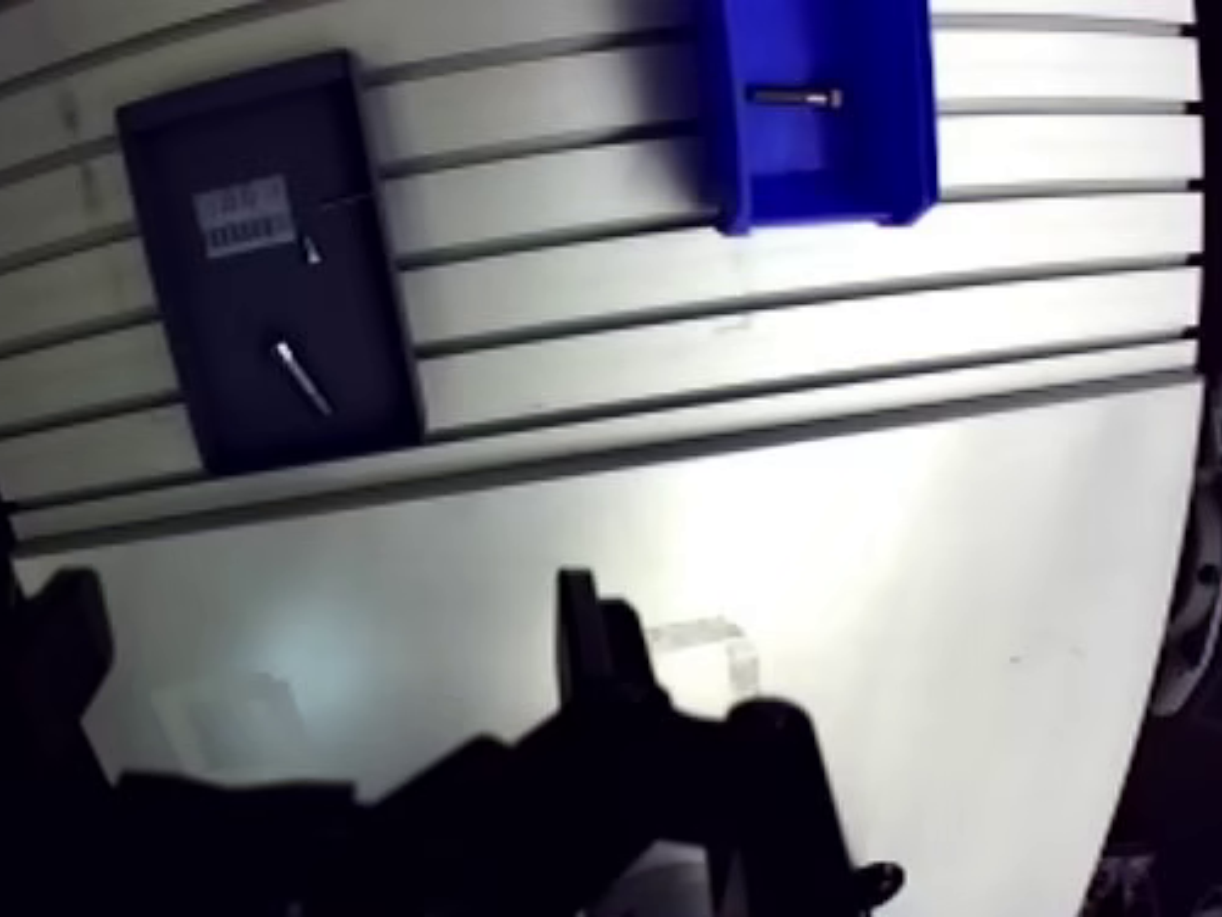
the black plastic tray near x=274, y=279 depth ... 48.1 cm
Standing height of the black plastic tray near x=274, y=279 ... 2.9 cm
